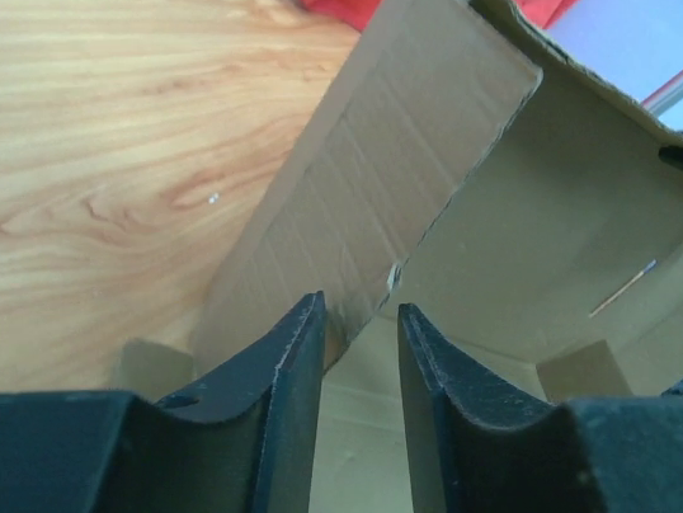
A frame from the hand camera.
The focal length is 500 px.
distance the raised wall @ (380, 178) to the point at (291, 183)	5.1 cm.
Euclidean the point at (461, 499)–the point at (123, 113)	30.3 cm.
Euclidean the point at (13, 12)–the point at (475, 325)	35.1 cm.
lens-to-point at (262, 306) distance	19.1 cm.
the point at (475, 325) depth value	34.3 cm.
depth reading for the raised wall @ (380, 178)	14.9 cm.
